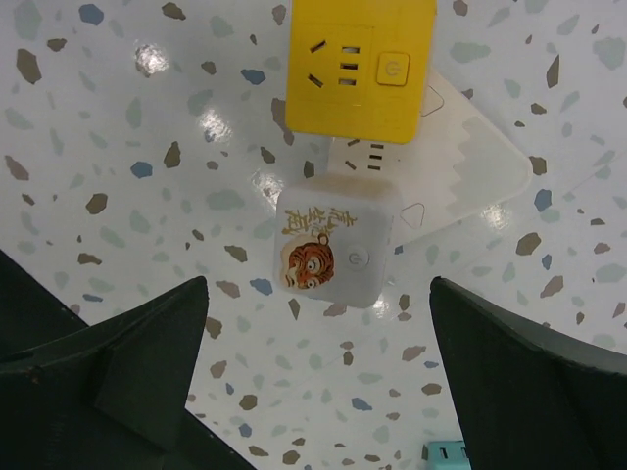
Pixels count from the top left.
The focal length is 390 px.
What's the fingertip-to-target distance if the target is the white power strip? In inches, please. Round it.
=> 5 inches
